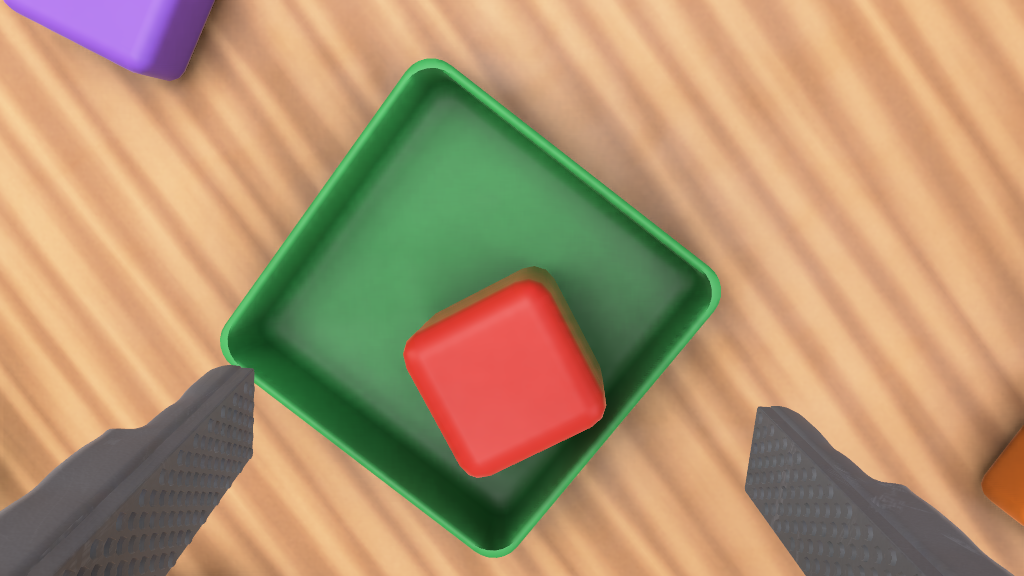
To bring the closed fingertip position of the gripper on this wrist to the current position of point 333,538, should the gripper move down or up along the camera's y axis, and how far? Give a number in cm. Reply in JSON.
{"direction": "down", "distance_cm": 5.8}

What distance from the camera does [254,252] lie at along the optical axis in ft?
0.945

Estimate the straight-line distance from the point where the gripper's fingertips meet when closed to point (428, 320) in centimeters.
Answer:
6.6

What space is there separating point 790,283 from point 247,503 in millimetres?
217

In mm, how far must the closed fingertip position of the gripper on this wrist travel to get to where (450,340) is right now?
38

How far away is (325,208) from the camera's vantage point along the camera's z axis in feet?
0.839

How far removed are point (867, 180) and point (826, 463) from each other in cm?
13.3

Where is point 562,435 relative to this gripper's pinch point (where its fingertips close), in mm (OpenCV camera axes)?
(17, 7, 29)

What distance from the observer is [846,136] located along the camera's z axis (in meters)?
0.266

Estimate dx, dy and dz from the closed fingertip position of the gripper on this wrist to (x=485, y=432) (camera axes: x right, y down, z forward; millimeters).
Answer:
(-6, 6, 29)

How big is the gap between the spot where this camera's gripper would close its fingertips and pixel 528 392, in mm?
28

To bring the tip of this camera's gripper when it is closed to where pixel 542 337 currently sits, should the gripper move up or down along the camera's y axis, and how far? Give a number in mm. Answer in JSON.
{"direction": "up", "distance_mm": 23}

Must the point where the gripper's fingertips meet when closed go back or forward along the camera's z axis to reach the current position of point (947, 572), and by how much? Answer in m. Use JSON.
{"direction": "back", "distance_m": 0.078}

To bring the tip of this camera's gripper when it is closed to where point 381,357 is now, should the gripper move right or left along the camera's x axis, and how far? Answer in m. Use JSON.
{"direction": "left", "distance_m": 0.046}

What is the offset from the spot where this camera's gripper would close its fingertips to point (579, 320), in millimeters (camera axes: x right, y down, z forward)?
(25, -25, 74)

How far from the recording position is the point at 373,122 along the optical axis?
24.3 centimetres

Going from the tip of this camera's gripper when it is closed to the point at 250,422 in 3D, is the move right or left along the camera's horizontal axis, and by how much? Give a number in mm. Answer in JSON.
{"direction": "left", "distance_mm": 64}

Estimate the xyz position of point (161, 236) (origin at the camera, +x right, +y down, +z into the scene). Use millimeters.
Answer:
(-129, -19, 290)

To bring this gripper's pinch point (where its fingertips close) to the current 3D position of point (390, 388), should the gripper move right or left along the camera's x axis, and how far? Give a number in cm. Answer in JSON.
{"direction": "left", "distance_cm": 4.3}

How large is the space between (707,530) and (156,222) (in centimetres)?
23.1
